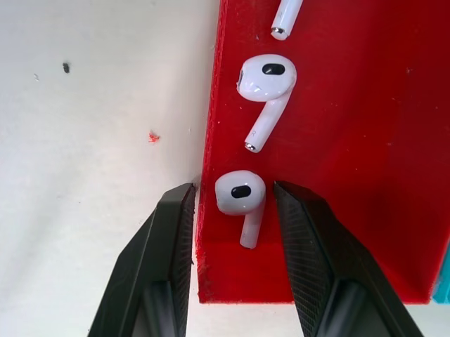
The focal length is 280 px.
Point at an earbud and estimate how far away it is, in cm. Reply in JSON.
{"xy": [240, 189], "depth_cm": 9.4}
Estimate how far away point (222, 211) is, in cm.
9.9
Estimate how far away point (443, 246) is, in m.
0.085
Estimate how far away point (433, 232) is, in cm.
9.0
